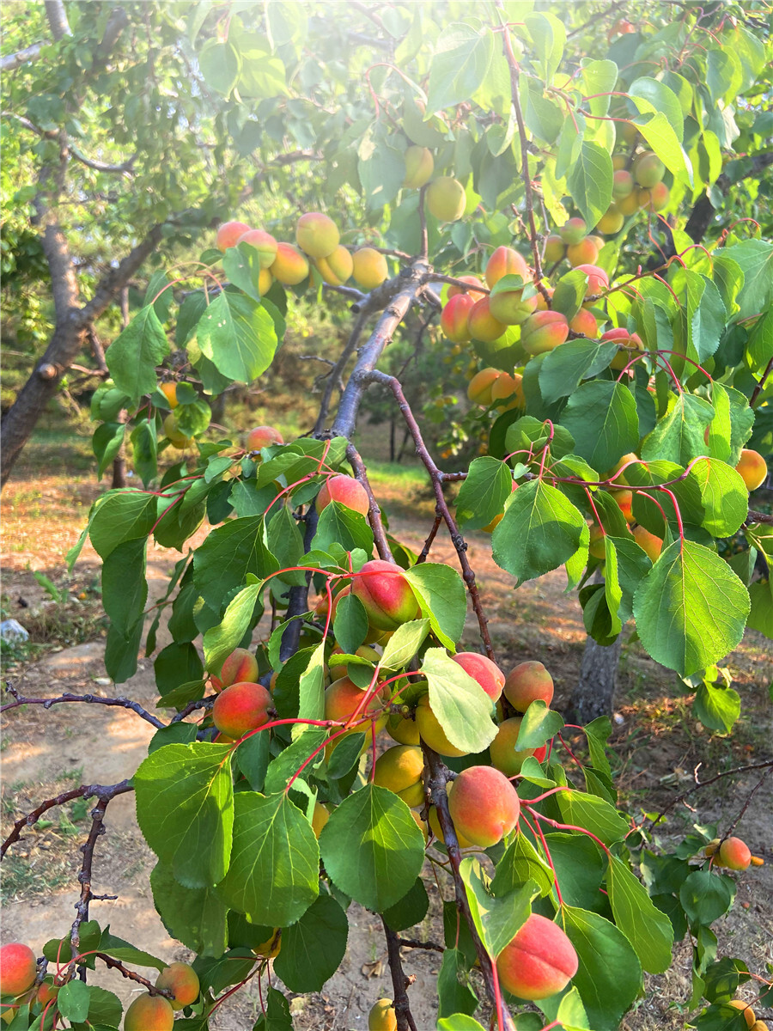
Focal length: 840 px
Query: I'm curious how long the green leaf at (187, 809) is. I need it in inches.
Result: 3.3
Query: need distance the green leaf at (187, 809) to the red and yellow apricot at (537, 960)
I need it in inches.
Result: 8.3
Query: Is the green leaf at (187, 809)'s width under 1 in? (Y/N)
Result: N
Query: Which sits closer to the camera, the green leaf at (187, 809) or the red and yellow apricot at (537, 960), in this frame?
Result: red and yellow apricot
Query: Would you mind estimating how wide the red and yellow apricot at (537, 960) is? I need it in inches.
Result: 1.6
